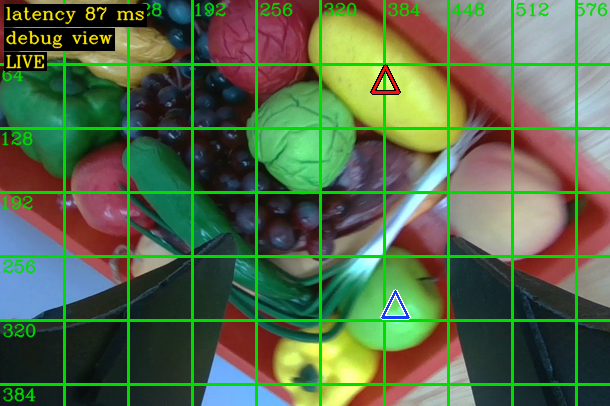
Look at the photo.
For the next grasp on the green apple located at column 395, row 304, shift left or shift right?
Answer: right
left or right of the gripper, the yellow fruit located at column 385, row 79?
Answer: right
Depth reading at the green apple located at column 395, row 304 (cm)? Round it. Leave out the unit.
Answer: 27
